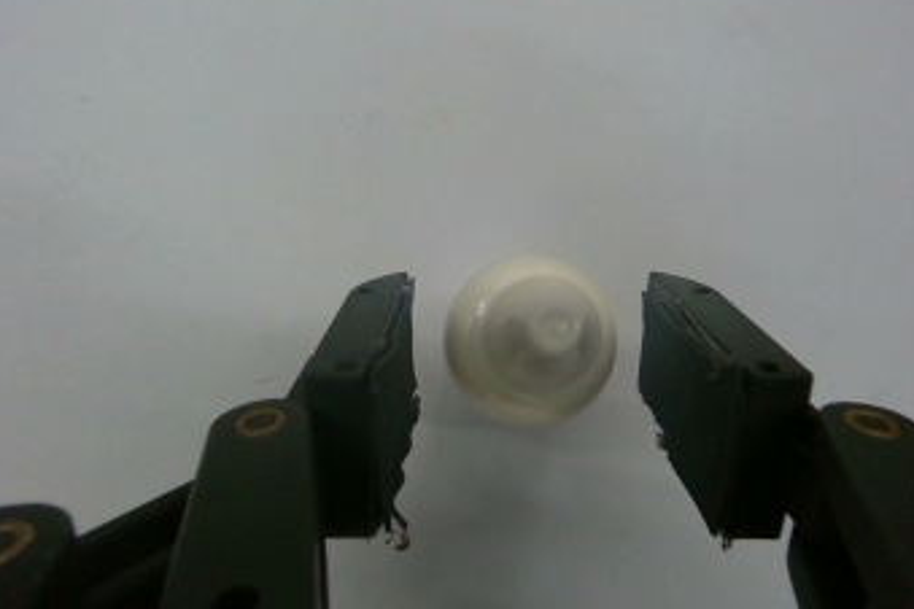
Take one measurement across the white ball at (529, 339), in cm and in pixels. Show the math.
Physical span ≈ 3.9 cm
Edges: (446, 339), (613, 339)
Span in pixels = 613 - 446 = 167 px
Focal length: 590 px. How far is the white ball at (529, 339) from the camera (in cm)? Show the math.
Depth = focal length · physical span / span in pixels = 590 · 3.9 / 167 = 13.8 cm
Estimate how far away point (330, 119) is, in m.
0.16
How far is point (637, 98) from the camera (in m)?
0.16
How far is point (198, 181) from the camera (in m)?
0.16
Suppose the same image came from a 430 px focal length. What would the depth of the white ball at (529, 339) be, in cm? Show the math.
Depth = focal length · physical span / span in pixels = 430 · 3.9 / 167 = 10.0 cm
